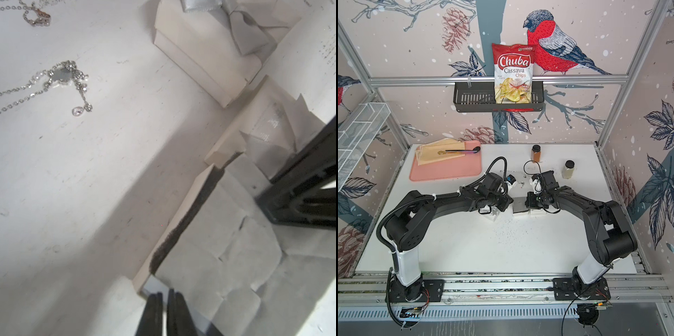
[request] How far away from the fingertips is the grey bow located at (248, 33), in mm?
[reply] 145 mm
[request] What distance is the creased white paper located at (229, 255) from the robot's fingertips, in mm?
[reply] 34 mm
